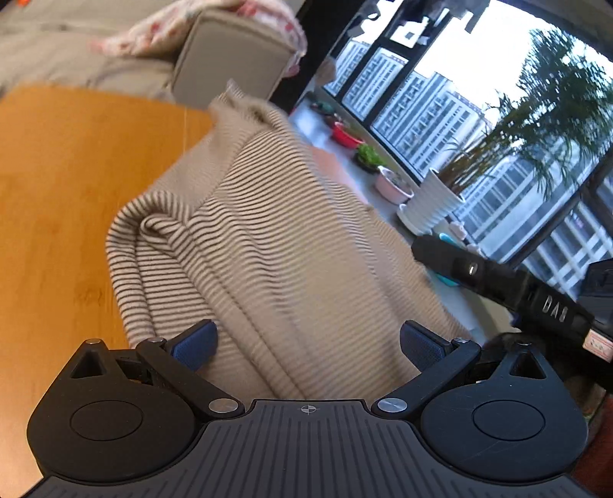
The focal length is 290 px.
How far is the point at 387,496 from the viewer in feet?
0.113

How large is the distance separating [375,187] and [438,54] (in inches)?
58.42

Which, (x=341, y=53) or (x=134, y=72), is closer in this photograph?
(x=134, y=72)

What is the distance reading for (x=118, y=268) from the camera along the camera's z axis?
0.448 feet

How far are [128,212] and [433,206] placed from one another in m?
1.774

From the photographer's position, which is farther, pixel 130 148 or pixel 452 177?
pixel 452 177

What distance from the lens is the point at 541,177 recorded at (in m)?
1.332

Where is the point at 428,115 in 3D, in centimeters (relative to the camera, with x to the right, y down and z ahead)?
(109.8, -124.9, 217.9)

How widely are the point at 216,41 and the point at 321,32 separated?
695 mm

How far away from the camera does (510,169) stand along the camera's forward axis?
160.0 centimetres

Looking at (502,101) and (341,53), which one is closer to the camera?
(502,101)

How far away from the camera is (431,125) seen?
7.137 ft

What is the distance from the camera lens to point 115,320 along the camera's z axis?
0.141 meters

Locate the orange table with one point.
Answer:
[57, 192]

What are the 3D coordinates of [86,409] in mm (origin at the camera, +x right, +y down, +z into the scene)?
(-53, 37, 46)

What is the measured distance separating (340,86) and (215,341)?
3675mm

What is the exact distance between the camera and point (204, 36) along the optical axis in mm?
436

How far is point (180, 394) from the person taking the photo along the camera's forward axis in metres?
0.065
